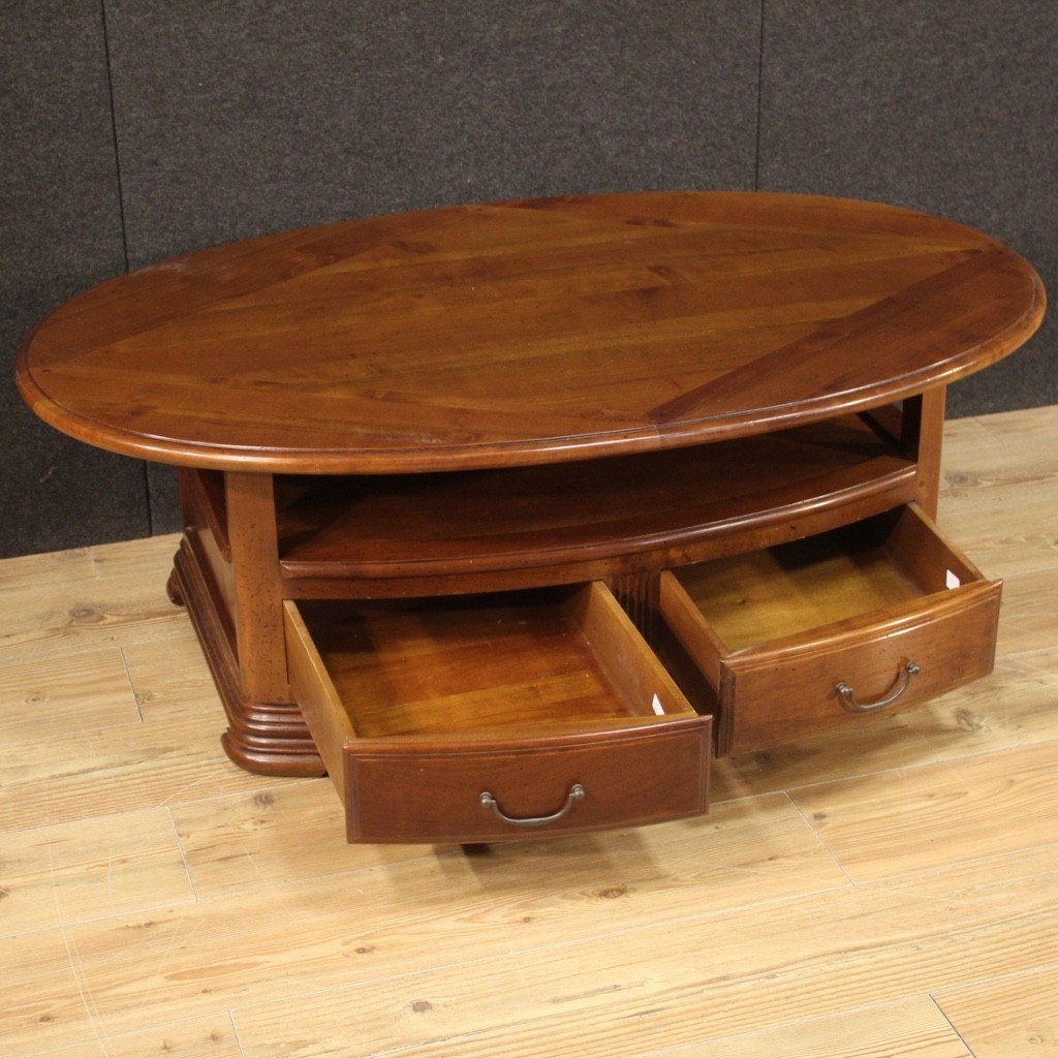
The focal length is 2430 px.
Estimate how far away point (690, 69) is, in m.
3.586
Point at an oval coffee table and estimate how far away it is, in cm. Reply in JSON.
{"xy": [550, 489], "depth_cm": 301.1}
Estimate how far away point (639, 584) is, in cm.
292.9
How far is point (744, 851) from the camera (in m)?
2.895
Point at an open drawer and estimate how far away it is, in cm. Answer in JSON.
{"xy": [495, 716], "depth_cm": 283.8}
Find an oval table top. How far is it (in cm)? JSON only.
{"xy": [528, 333], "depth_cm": 295.9}
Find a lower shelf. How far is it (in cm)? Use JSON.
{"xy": [578, 516], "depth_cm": 294.0}
